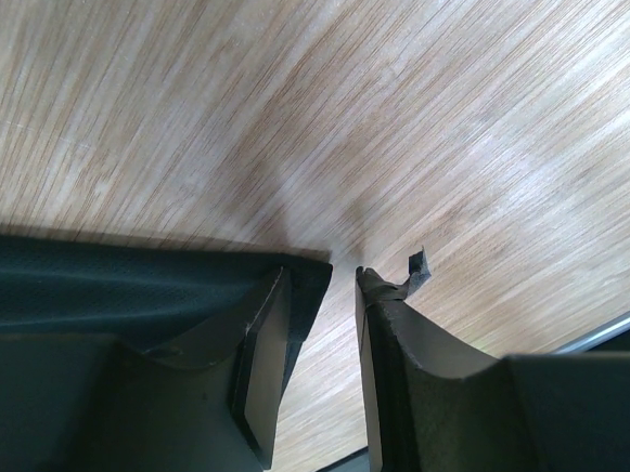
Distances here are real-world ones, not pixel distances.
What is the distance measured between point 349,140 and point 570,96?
61 mm

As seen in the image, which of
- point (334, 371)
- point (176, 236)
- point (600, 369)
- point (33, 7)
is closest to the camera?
point (600, 369)

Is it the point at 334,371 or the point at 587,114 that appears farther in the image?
the point at 334,371

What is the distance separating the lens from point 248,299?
0.113 meters

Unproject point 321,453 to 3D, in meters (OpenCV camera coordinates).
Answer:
(0.004, 0.144, 0.283)

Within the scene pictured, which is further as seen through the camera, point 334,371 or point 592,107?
point 334,371

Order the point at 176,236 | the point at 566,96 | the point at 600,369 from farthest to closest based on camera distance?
1. the point at 176,236
2. the point at 566,96
3. the point at 600,369

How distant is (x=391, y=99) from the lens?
0.358 ft

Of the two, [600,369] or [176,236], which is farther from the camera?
[176,236]

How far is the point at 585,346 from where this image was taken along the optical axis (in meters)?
0.205

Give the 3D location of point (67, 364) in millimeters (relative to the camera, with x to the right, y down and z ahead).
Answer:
(-20, 10, 34)

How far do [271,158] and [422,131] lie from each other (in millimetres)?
43

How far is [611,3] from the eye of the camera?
0.096m

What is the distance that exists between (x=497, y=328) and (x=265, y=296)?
0.125 metres

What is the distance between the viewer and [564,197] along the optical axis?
0.136 m

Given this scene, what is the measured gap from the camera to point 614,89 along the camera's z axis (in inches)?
4.36

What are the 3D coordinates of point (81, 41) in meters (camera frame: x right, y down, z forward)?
(-0.052, -0.044, 0.095)

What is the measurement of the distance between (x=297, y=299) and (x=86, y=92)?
0.311 feet

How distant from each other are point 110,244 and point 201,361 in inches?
3.32

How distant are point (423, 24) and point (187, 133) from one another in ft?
0.214

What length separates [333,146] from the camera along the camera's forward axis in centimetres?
11.8

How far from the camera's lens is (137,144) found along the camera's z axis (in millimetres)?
114

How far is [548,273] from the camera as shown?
16.4 cm
